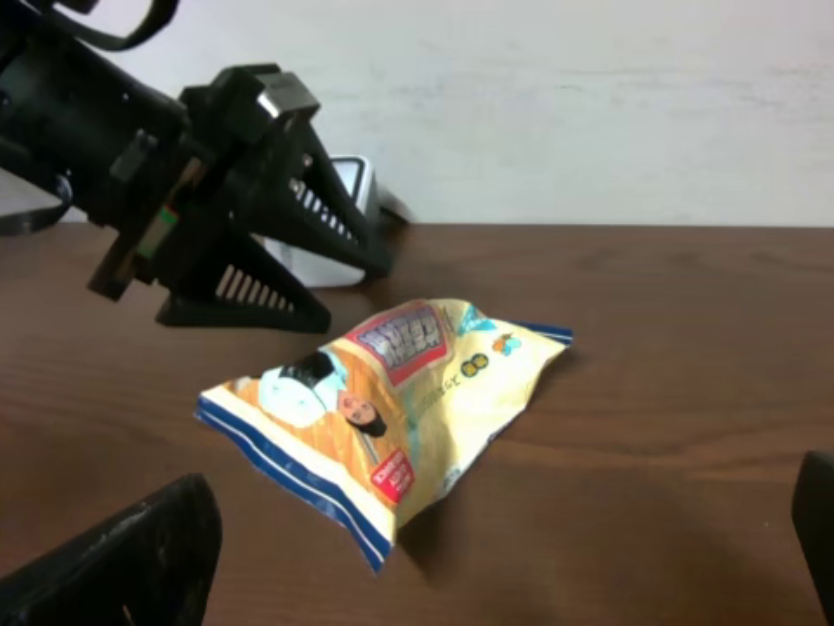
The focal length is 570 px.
How far is the snack bag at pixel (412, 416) in front of your fingers, counting only the direction they point? Answer in a sentence. -> Ignoring sideways offset, the snack bag is ahead of the fingertips along the gripper's pointing direction by 167 millimetres.
how far left-right is the snack bag relative to the hand
Answer in a sentence. -> The sideways correction needed to align the end effector with the snack bag is 42 millimetres to the left.
